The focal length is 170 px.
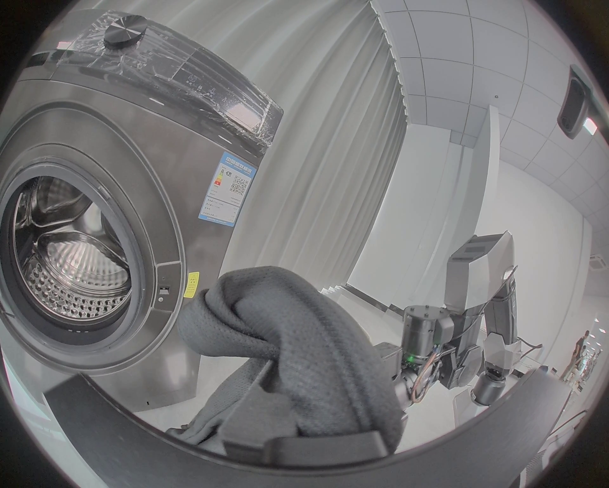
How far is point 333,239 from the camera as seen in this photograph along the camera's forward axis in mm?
1516

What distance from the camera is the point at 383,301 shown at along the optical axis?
2.139 meters

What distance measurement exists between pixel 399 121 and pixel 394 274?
6.867ft

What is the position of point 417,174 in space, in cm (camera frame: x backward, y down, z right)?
(-200.4, -101.0, 165.9)

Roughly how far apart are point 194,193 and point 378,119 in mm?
1780

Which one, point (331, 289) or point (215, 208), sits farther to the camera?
point (331, 289)

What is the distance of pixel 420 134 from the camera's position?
1.954 metres

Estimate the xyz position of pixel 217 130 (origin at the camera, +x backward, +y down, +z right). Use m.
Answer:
(-0.189, -0.161, -0.123)

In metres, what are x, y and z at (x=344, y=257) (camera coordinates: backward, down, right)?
(-1.911, 0.154, 0.483)

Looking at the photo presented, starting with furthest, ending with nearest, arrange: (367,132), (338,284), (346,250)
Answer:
(338,284) → (346,250) → (367,132)

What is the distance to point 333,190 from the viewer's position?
1209 mm

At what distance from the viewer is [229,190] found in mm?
246

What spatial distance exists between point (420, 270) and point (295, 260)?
1.837 meters

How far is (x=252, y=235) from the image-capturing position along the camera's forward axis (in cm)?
86.9

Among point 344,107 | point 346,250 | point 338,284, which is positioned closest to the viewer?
point 344,107

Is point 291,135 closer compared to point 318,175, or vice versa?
point 291,135

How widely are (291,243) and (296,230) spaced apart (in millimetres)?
96

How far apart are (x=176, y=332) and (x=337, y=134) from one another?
126.6cm

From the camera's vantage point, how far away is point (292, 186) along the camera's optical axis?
3.003 ft

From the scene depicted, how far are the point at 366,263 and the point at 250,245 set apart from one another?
74.53 inches

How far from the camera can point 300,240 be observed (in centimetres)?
116.9

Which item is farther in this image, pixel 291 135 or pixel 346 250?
pixel 346 250

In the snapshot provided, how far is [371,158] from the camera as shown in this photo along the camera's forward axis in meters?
1.457
